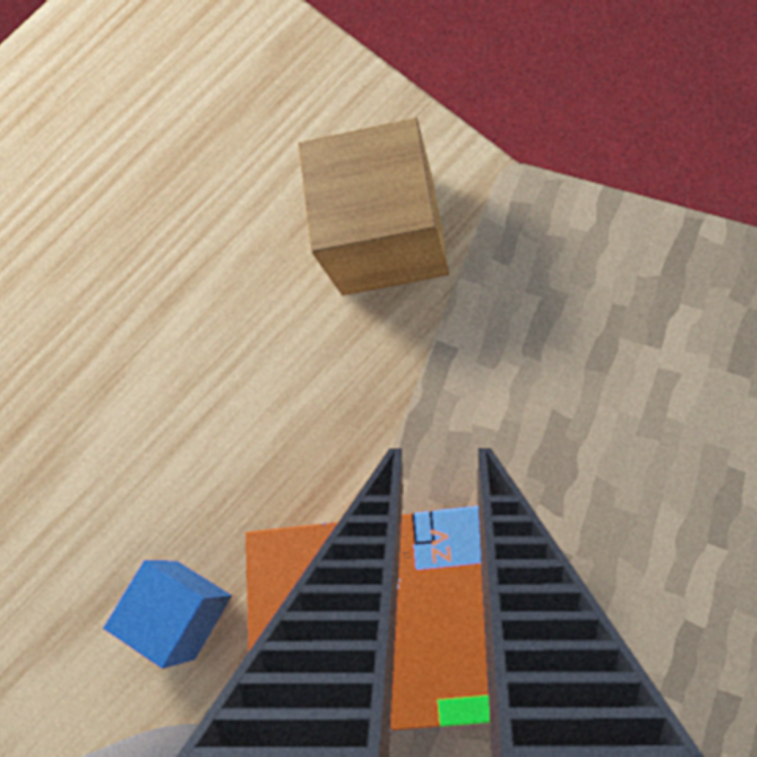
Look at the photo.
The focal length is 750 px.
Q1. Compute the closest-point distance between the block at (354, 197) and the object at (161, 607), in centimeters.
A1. 13.7

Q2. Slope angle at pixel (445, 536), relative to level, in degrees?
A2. 0

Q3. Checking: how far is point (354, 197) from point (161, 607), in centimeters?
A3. 17.8

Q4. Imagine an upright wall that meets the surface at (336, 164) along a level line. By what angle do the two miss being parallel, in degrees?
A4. 90

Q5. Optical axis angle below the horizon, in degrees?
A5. 72

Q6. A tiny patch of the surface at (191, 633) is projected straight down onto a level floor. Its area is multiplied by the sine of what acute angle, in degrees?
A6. 1

